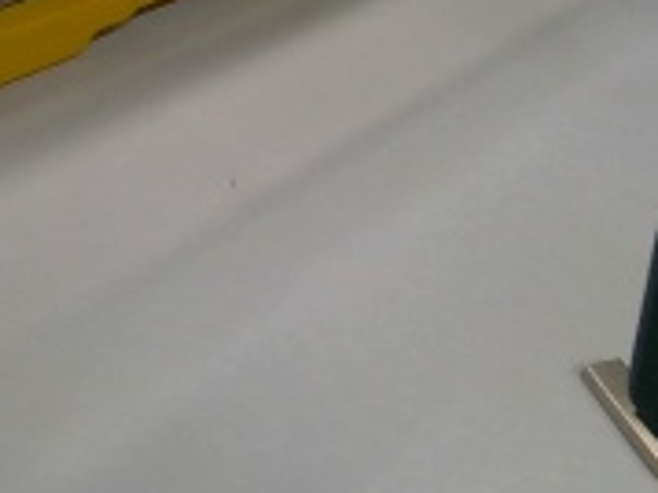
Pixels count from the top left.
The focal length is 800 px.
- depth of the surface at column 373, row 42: 14.2 inches
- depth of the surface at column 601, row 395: 9.8 inches
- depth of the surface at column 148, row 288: 9.4 inches
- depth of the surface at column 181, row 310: 9.3 inches
